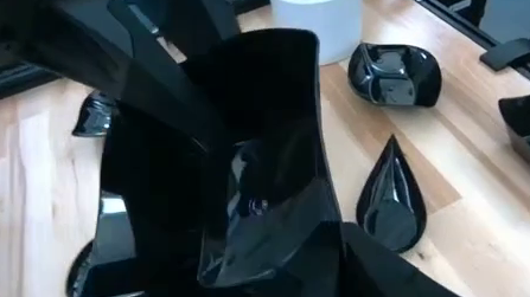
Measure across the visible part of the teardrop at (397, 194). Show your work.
Physical span: about 5.0 cm
Opposite edges: (368, 179), (426, 210)
Span in pixels = sqrt((426 - 368)^2 + (210 - 179)^2) = 66 px
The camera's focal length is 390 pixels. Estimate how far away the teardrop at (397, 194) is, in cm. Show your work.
Depth = focal length * physical span / span in pixels = 390 * 5.0 / 66 = 29.5 cm
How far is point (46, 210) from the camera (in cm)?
33.7
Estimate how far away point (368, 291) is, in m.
0.07
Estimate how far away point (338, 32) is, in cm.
38.9
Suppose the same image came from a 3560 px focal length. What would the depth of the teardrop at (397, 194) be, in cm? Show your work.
Depth = focal length * physical span / span in pixels = 3560 * 5.0 / 66 = 269.7 cm
